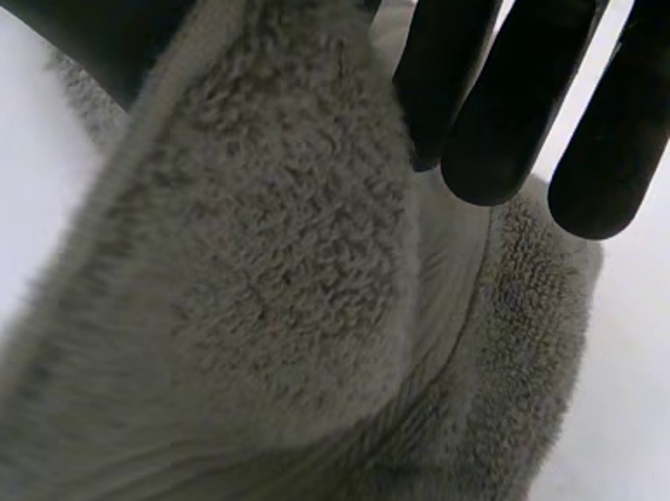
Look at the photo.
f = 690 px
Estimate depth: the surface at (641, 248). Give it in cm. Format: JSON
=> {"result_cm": 40.2}
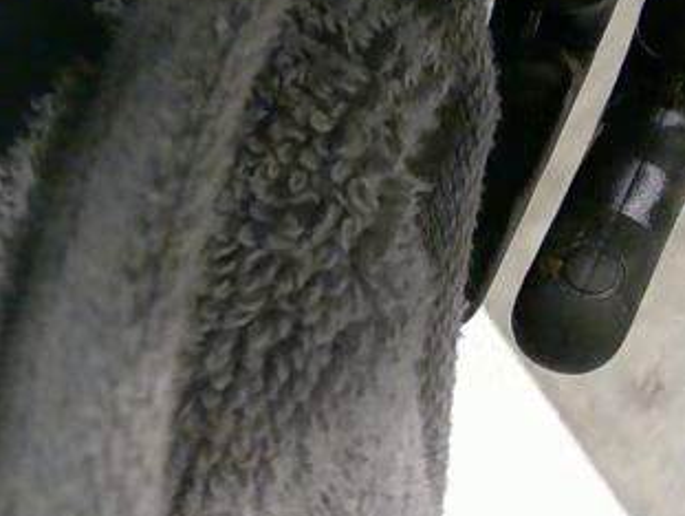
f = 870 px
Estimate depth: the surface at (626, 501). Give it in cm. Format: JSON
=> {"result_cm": 67.1}
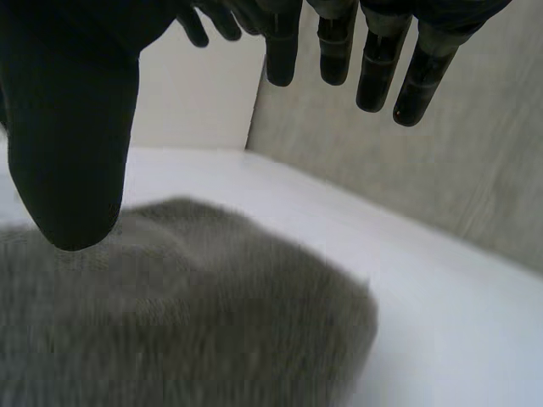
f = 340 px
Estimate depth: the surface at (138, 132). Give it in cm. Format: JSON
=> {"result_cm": 68.7}
